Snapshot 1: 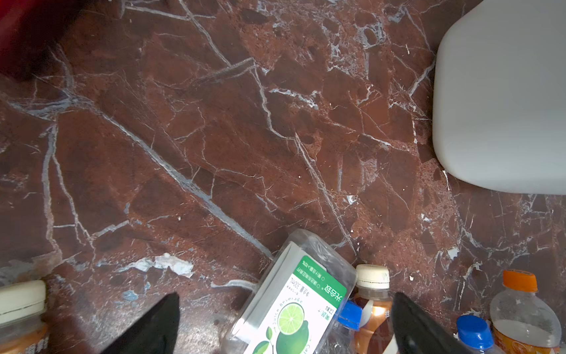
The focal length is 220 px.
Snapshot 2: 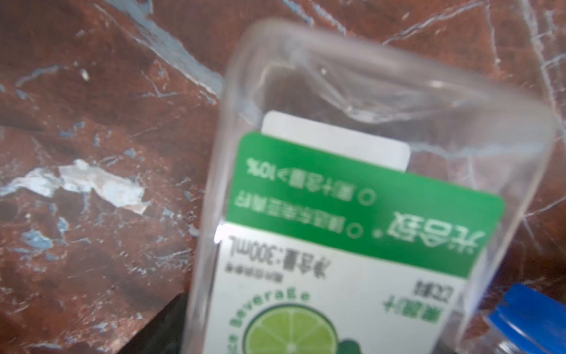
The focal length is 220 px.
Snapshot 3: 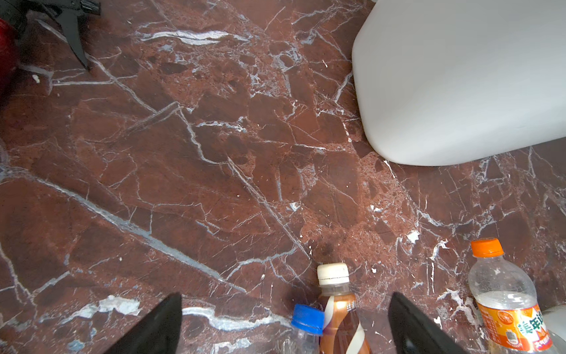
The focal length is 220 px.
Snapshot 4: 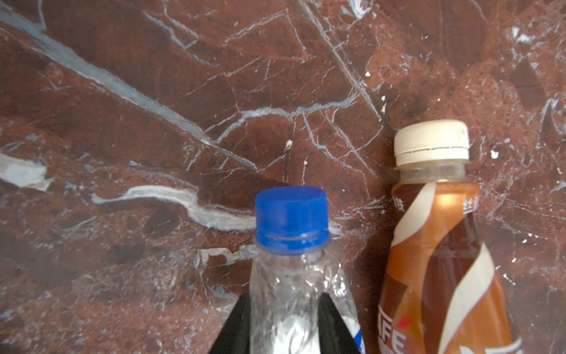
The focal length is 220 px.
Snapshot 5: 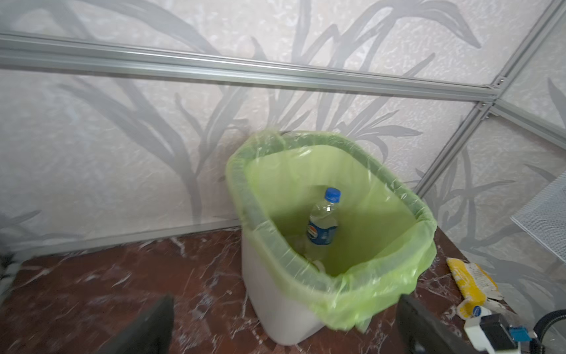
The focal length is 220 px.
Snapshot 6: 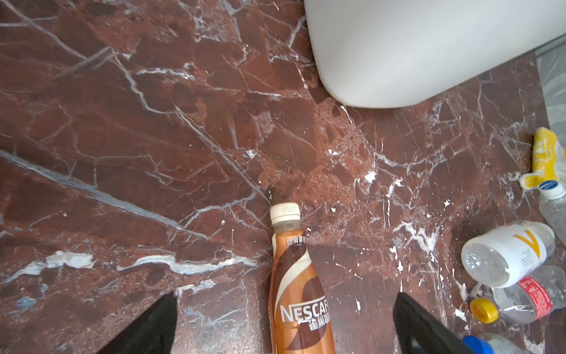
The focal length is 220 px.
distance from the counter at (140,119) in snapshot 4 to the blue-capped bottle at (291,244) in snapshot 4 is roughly 0.09 m
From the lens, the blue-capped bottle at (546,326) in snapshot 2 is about 0.07 m away.
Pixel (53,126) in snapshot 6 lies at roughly 0.20 m from the camera.
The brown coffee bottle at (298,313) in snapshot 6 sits 0.19 m from the camera.
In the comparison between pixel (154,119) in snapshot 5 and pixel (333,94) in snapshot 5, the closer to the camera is pixel (154,119) in snapshot 5.
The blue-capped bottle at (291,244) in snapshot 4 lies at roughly 0.08 m from the camera.
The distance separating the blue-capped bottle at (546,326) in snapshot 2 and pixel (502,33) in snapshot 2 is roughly 0.09 m.
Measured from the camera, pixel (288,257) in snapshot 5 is 0.23 m away.
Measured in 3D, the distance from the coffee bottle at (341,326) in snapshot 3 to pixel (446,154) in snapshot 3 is 0.21 m.
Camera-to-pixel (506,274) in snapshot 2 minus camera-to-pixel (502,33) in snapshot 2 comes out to 0.02 m.
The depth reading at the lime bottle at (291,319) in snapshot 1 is 0.18 m.
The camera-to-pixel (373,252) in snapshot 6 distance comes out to 0.30 m.
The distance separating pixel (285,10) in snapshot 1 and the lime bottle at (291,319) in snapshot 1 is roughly 0.28 m.
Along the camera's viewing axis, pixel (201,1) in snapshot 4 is 0.11 m out.
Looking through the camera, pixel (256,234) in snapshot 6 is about 0.25 m away.
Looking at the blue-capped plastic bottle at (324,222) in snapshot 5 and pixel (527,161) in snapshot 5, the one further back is pixel (527,161) in snapshot 5.
